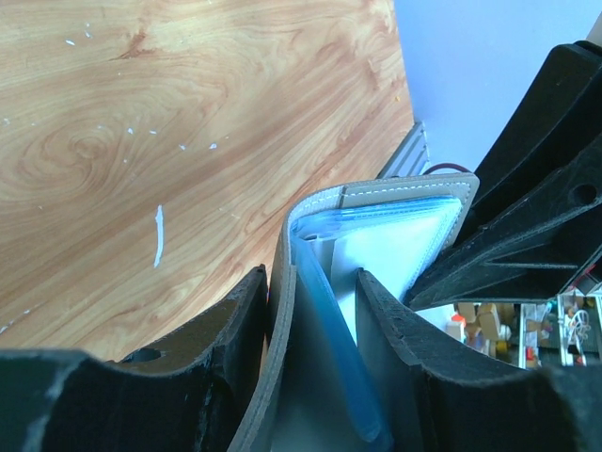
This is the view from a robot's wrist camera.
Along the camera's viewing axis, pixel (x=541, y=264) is 17 cm out.
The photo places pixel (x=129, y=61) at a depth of 21 cm.
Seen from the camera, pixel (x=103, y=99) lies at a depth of 20 cm.
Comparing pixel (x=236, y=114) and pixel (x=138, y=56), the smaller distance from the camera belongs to pixel (x=138, y=56).
